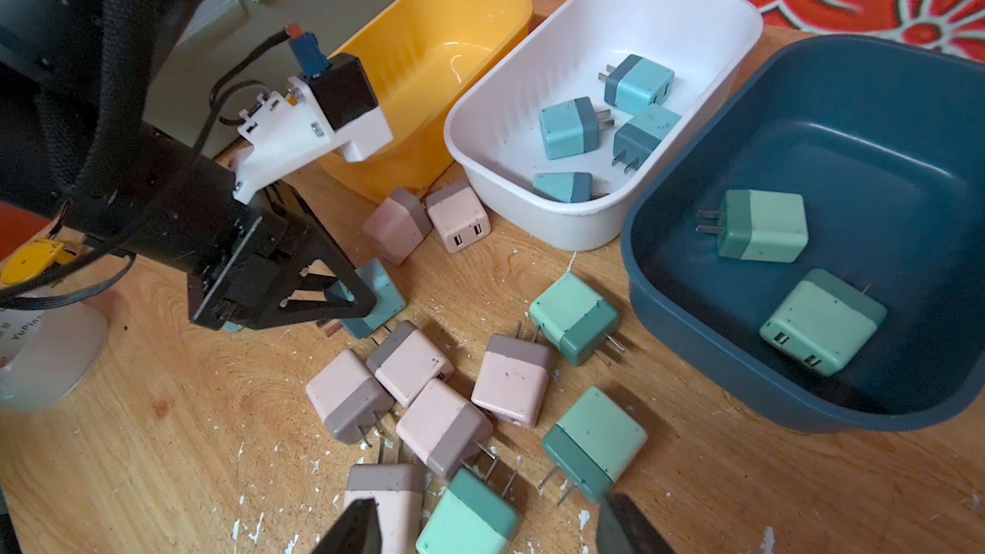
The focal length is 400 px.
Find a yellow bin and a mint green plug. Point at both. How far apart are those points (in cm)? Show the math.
Yellow bin: at (430, 46), depth ≈ 47.6 cm
Mint green plug: at (828, 316), depth ≈ 22.4 cm
Offset across the image ≈ 38.3 cm
Depth offset = 47.6 - 22.4 = 25.2 cm
Total distance = √(offset across the image² + depth offset²) = √(38.3² + 25.2²) = 45.8 cm
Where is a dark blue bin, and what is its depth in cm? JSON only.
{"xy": [919, 145], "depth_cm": 28.2}
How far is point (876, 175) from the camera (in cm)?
29.3
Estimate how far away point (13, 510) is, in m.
0.303
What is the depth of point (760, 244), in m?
0.260
